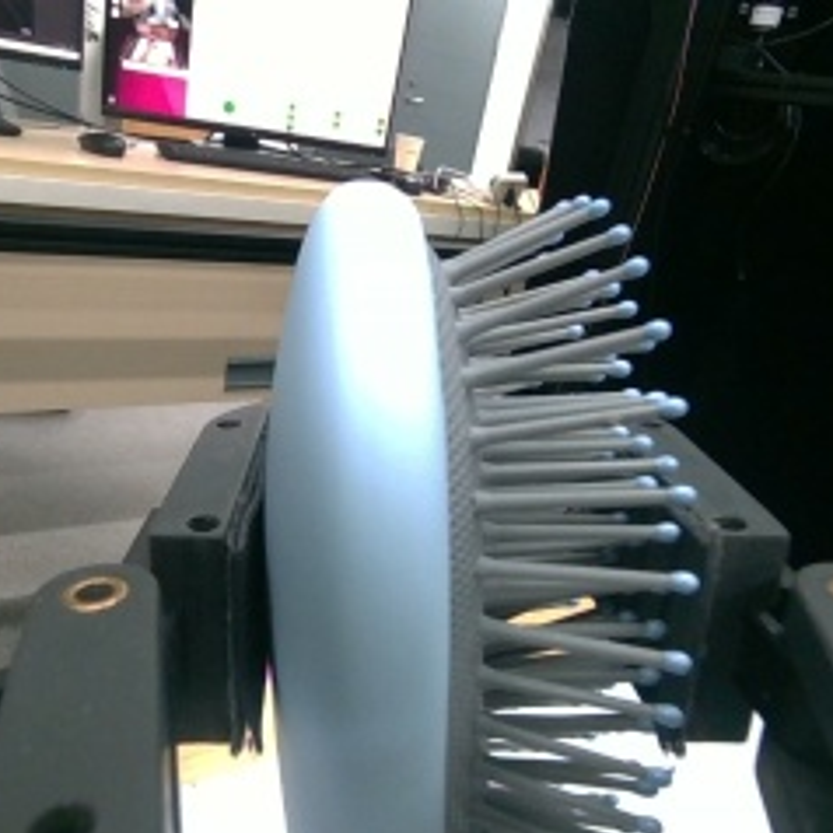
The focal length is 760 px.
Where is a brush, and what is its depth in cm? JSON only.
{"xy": [407, 729], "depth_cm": 7.0}
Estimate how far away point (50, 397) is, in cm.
130.0
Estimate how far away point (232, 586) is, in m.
0.080
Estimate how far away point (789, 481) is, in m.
1.267
